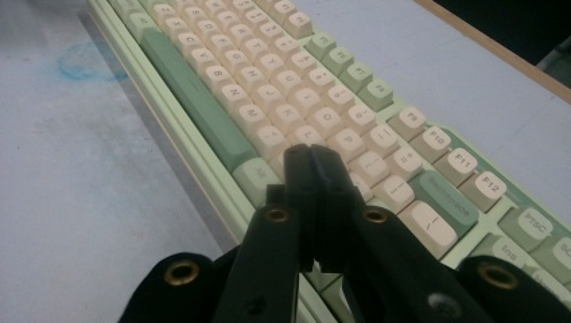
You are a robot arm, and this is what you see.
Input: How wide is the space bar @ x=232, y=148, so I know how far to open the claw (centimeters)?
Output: 1.6 cm
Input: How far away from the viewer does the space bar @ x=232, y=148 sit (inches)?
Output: 5.9 in
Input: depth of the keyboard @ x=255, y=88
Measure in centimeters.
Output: 18.1 cm
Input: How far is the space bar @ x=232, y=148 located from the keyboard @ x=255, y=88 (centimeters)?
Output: 5.1 cm
